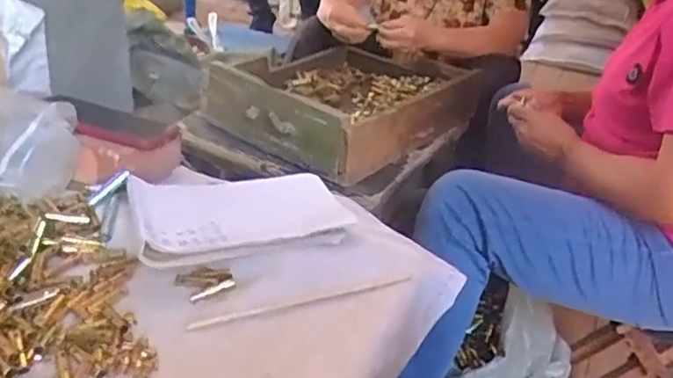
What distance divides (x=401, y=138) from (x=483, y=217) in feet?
0.79

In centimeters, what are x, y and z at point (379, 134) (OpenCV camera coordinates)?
(7.1, -9.0, 101.1)

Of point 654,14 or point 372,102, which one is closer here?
point 654,14

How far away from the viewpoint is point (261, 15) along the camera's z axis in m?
2.81

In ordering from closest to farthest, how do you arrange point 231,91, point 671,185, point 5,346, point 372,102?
point 5,346, point 671,185, point 231,91, point 372,102

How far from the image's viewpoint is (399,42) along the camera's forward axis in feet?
4.08

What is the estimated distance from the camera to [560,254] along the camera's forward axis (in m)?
0.88

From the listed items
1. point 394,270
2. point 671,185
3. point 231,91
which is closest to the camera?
point 394,270

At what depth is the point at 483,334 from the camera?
46.58 inches

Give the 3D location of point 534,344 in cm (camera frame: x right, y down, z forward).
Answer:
(36.3, 28.5, 112.9)

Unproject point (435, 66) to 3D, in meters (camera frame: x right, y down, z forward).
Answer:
(0.207, -0.256, 1.287)

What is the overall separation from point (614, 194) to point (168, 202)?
2.240ft

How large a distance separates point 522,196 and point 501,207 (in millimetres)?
41

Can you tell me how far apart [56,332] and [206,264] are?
133 millimetres

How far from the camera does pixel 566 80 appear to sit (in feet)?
8.93

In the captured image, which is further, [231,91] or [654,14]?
[231,91]

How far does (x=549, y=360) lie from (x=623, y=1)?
200.9cm

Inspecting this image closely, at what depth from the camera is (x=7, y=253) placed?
21.47 inches

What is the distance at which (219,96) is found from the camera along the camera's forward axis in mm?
1087

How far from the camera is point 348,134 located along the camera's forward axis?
0.95 m

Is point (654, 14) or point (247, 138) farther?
point (247, 138)

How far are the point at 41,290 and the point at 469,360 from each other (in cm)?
85.7

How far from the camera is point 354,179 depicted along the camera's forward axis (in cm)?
97.7
